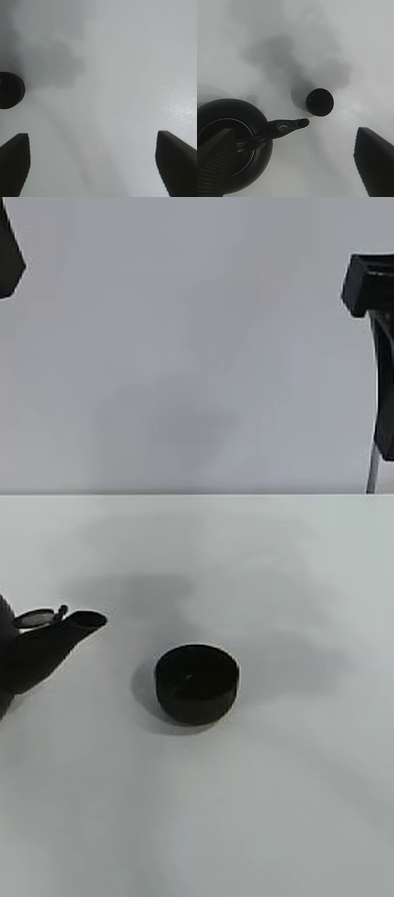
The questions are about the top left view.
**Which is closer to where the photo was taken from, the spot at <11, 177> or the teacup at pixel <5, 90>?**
the spot at <11, 177>

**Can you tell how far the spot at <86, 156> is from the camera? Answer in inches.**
approx. 12.8 in

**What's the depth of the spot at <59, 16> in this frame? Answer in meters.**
approx. 0.307 m

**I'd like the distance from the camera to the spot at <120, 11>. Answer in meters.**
approx. 0.301 m

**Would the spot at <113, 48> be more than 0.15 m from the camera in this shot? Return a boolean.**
true

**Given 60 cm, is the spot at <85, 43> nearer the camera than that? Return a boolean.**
true

